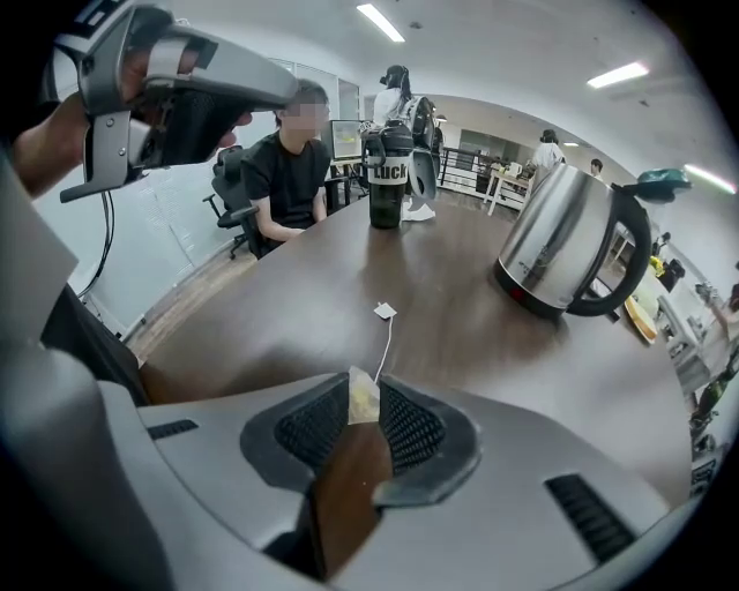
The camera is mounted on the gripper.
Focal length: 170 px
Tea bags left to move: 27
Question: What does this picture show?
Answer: It shows a gripper with a tea bag over a brown table, with a metal kettle and a dark bottle nearby and people in the room beyond.

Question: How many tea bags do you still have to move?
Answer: 27 tea bags

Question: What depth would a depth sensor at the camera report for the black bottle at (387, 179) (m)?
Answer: about 0.295 metres

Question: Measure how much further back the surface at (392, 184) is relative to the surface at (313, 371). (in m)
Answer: about 0.134 metres

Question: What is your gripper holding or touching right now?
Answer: My gripper is holding a small tea bag with a string and a white tag.

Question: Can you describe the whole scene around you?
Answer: I'm at a dark wooden table in a bright, open indoor room with ceiling lights. A shiny metal kettle and a dark bottle with a white band stand on the table, and a person in a black T-shirt sits beside it. Other people, a monitor and some furniture are visible in the background.

